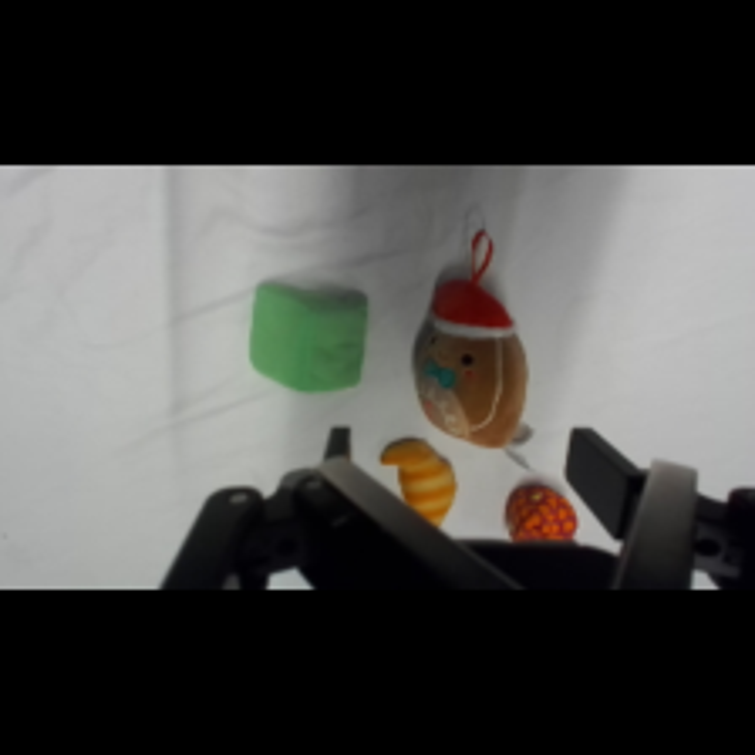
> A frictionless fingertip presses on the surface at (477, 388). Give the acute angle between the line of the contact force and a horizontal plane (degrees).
About 67 deg.
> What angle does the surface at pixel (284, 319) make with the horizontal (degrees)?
About 30 deg.
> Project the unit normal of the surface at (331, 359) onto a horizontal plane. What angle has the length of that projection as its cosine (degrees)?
About 58 deg.
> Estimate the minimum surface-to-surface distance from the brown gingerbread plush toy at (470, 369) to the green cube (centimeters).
About 4.7 centimeters.
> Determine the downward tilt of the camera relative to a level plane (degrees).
About 71 deg.
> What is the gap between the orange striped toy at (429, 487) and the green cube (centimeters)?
About 7.7 centimeters.
